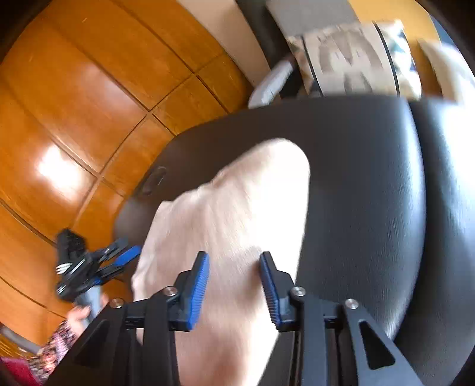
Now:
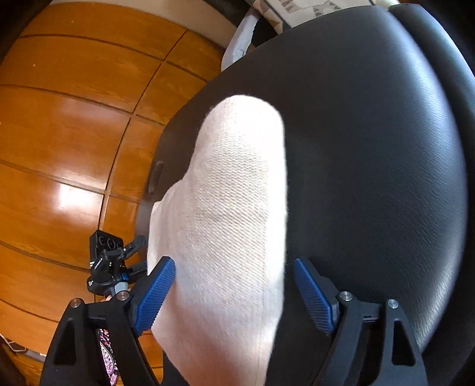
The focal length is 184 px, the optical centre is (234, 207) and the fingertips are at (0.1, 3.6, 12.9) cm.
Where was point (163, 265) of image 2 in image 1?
[203, 259]
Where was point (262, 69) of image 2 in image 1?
[292, 122]
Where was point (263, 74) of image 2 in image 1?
[292, 126]
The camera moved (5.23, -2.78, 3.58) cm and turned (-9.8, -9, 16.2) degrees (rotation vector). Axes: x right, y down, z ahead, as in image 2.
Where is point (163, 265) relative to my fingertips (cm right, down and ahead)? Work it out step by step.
In image 1: (203, 259)
Lens distortion: small
Corrected for the turn = (203, 259) rotated by (9.8, 9, -16.2) degrees = (243, 229)
Disparity in x = 243 - 163 = 80 px
Pixels from centre = 243 - 234 = 9 px
Depth = (focal length × move right - pixels from centre × move ahead) / disparity = (184 × 5.23 - 9 × 3.58) / 80 = (962.32 - 32.22) / 80 = 930.1 / 80 = 11.6 cm
Right of the camera ≈ -4.9 cm
Down from the camera ≈ 4.0 cm
From the fingertips = (right, down, depth) - fingertips = (-4.9, 4.0, 11.6) - (0.1, 3.6, 12.9) = (-5.0, 0.4, -1.3) cm
Between the fingers? maybe
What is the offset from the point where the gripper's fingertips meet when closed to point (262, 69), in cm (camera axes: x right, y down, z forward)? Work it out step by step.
In image 1: (292, 122)
Lens distortion: noticeable, but triangulation still works here
Corrected for the turn = (292, 122) rotated by (9.8, 9, -16.2) degrees = (298, 54)
Disparity in x = 298 - 262 = 36 px
Pixels from centre = 298 - 234 = 64 px
Depth = (focal length × move right - pixels from centre × move ahead) / disparity = (184 × 5.23 - 64 × 3.58) / 36 = (962.32 - 229.12) / 36 = 733.2 / 36 = 20.4 cm
Right of the camera ≈ 4.0 cm
Down from the camera ≈ -19.5 cm
From the fingertips = (right, down, depth) - fingertips = (4.0, -19.5, 20.4) - (0.1, 3.6, 12.9) = (3.9, -23.1, 7.5) cm
Between the fingers? no
